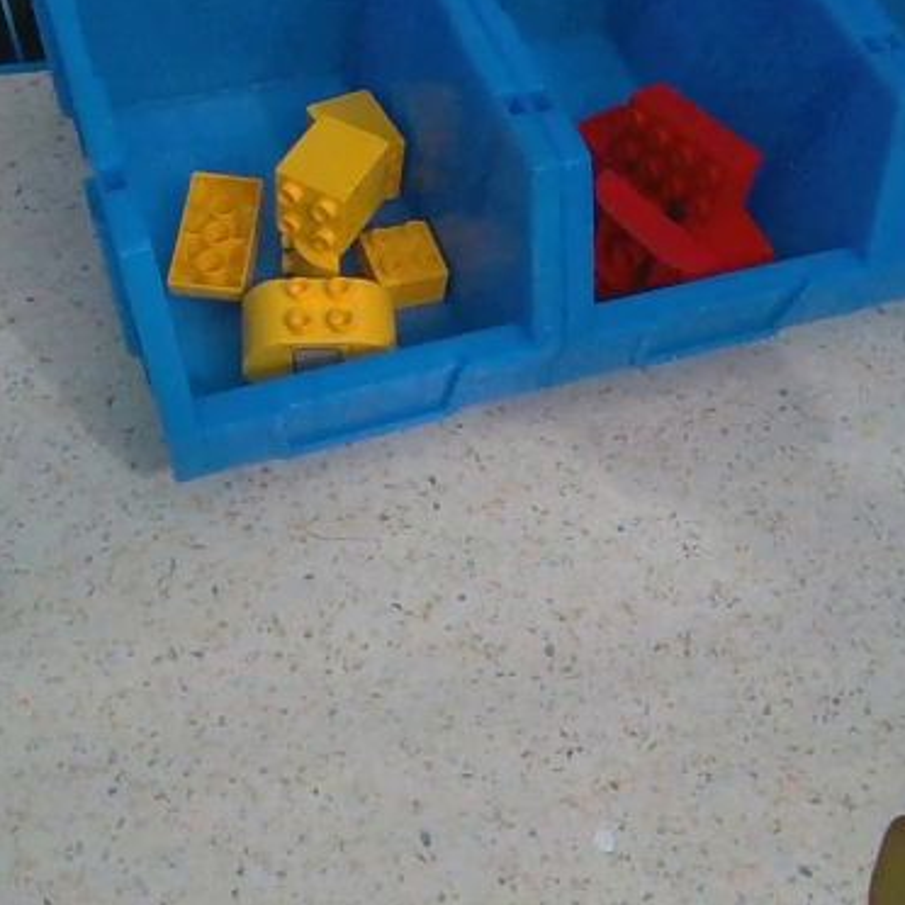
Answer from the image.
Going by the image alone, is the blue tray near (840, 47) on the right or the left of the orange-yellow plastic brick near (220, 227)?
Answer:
Right
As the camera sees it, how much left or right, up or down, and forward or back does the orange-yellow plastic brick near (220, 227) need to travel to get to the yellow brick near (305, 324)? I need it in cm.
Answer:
Right by 4.1 cm / down by 5.2 cm / back by 4.4 cm
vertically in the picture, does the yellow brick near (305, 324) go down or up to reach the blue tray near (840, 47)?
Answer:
Up
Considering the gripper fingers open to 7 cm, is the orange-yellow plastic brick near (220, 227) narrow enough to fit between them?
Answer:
Yes
